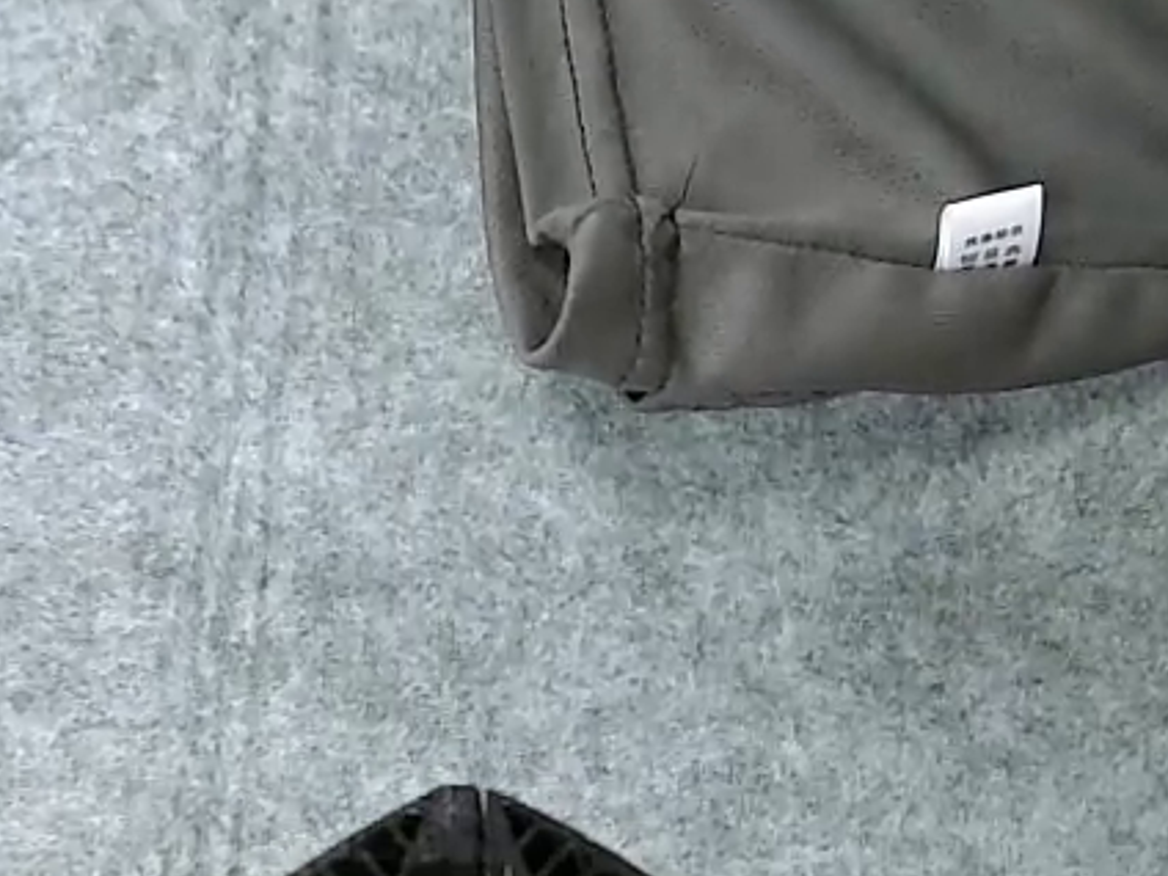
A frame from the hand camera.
Suppose this photo were printed on window glass so it reads correctly from indoors. Seen from outdoors, is the small white tag at [995, 230] to the left or right of the grey felt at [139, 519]?
left
Zoomed in at the top of this image and scrolling down, which of the small white tag at [995, 230] or the grey felt comes into view first?
the small white tag
Measuring horizontal pixel position from the image's left edge, is the small white tag at [995, 230] farther from that edge than the grey felt?
yes
After applying np.flipud to the image, which would appear higher, the grey felt or the small white tag at [995, 230]?
the grey felt
